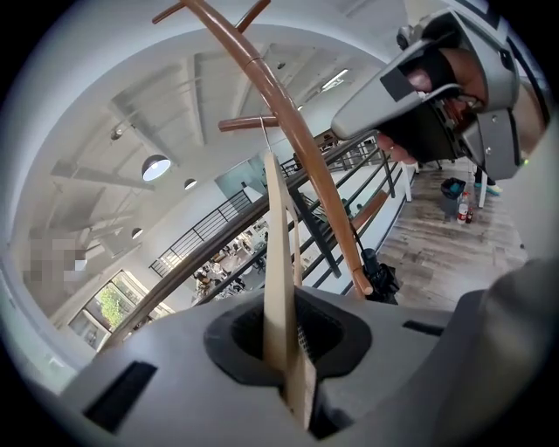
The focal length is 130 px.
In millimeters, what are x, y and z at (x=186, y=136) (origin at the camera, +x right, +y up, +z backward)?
(-3216, 2893, -3465)

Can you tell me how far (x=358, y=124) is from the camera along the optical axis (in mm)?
80

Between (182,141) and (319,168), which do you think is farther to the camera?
(182,141)

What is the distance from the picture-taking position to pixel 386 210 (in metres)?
1.284

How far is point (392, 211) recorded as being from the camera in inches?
48.63

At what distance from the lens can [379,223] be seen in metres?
1.238

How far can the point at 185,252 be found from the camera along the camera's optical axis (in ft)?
16.515

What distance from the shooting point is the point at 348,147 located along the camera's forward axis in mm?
853

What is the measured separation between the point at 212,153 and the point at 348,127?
634.8 cm

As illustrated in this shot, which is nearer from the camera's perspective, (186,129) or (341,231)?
(341,231)

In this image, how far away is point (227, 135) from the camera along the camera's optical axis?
5044mm

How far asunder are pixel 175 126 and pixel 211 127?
5.107 ft

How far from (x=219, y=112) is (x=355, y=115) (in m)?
5.355

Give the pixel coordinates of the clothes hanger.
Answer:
(279,262)

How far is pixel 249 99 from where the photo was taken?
348.6 centimetres

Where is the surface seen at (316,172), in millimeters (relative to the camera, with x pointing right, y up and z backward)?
(52, 72, -184)

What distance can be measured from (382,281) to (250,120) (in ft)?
1.470

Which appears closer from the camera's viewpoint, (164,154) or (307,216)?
(307,216)
